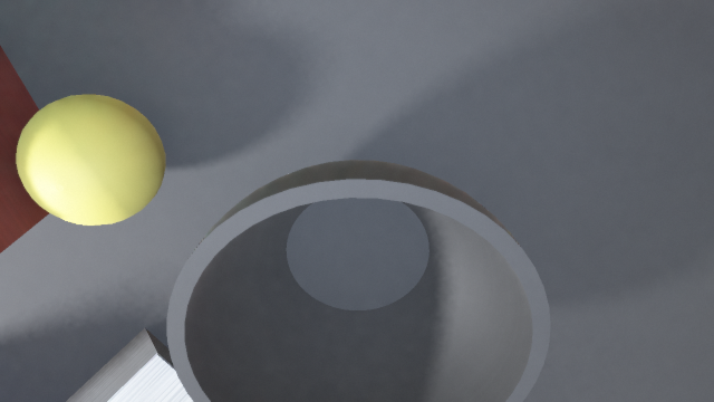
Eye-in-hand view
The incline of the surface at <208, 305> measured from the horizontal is 76 degrees.
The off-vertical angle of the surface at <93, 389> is 0 degrees.
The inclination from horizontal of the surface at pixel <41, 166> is 22 degrees.
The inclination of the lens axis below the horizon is 64 degrees.
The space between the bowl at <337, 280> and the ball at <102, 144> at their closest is 1 inch.
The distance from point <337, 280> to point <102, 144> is 4 inches.
